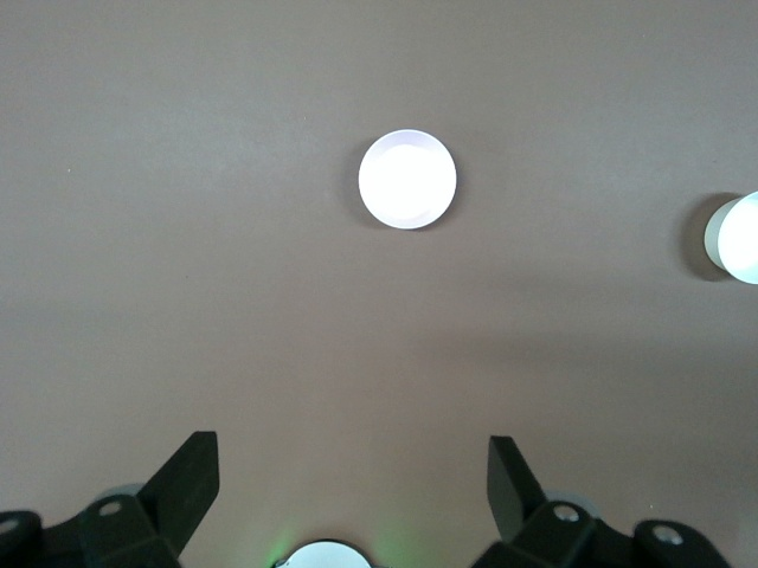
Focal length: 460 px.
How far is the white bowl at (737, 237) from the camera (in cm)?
57.2
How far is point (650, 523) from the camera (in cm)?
10.1
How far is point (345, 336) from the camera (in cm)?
64.5
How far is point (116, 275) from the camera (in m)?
0.636
